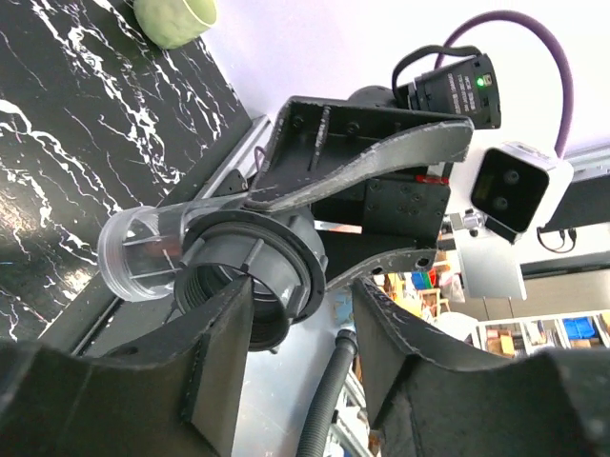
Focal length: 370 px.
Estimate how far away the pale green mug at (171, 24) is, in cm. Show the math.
Physical span: about 10.0 cm
Endpoints: (140, 24), (213, 24)
Apparent span = 213 - 140 = 73 px
Distance from the camera = focal length * physical span / apparent span = 370 * 10.0 / 73 = 50.7 cm
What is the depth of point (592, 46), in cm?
59.1
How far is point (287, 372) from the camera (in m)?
0.664
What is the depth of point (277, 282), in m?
0.143
